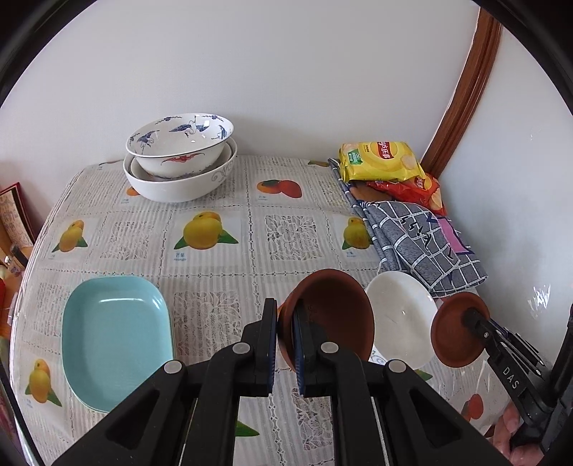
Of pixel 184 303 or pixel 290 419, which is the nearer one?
pixel 290 419

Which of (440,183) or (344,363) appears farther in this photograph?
(440,183)

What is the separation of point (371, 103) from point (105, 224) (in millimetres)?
601

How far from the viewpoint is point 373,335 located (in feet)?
0.433

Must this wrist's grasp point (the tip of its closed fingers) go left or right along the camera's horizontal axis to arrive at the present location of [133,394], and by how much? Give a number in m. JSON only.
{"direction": "left", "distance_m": 0.048}

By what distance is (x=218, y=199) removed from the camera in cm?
34.7

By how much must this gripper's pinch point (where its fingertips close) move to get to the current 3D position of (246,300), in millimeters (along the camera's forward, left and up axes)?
(124, 43, -25)

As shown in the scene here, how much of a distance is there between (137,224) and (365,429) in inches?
14.04

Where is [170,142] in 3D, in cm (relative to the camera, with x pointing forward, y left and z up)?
(34.6, 21.4, 20.4)

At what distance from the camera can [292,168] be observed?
45.2cm

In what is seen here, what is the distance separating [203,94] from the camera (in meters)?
0.333

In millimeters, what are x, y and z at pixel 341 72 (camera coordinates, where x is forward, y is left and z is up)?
(346, -125, 377)

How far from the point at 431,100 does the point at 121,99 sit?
75.7 cm

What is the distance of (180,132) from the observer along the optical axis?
13.75 inches

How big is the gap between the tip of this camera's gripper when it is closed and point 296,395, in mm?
138

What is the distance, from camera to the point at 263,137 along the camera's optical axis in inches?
17.31

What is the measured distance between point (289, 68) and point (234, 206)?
30.4 centimetres

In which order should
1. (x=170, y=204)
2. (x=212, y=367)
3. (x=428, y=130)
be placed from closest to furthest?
(x=212, y=367) < (x=170, y=204) < (x=428, y=130)

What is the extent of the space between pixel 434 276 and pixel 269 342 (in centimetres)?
27.9

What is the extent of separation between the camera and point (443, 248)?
351 millimetres

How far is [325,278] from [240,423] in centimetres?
17.6

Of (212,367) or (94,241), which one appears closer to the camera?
(212,367)

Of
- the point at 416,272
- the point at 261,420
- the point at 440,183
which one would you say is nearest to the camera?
the point at 261,420

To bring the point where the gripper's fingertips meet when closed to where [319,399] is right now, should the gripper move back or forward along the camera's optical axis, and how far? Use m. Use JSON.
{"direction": "forward", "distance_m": 0.068}

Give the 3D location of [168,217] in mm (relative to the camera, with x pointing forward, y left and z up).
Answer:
(304, 175, 50)

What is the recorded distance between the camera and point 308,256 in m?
0.312

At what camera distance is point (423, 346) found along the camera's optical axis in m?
0.215
